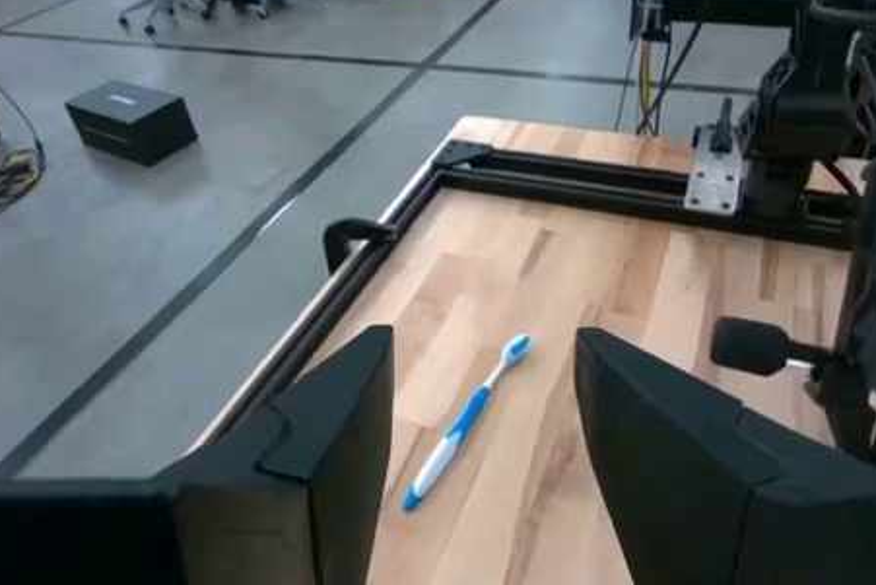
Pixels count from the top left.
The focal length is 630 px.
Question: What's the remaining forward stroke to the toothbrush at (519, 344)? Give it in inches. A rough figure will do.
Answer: 15 inches

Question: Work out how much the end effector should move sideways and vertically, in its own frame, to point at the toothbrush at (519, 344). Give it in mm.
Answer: right 68 millimeters and down 213 millimeters

